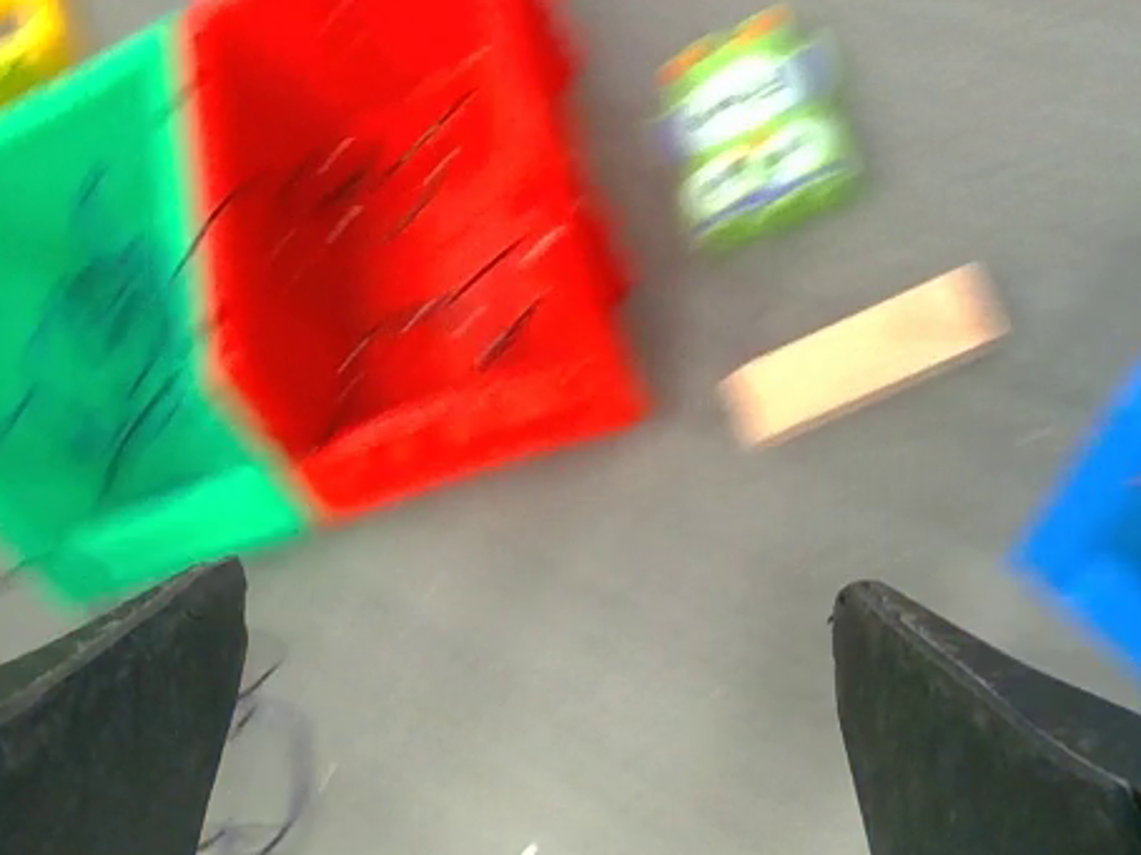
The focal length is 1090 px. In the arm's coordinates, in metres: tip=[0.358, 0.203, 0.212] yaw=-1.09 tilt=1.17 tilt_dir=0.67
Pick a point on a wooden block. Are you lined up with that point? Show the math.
Wooden block: at (921, 329)
Spot straight below the gripper: (811, 677)
Error right in the picture ≈ 0.041 m
Error up in the picture ≈ 0.098 m
Picture right, in the arm's axes = (cos(yaw), sin(yaw)) = (cos(-1.09), sin(-1.09)) = (0.462, -0.887)
Picture up, in the arm's axes = (-sin(yaw), cos(yaw)) = (0.887, 0.462)
Move = error right × picture right + error up × picture up = 0.041 × (0.462, -0.887) + 0.098 × (0.887, 0.462) = (0.106, 0.009) m
New position = tip + move = (0.358, 0.203) + (0.106, 0.009) = (0.464, 0.212) m
Distance to move = √(0.106² + 0.009²) = 0.106 m
Lined up (within 0.02 m)? 0.106 ≥ 0.02, so no
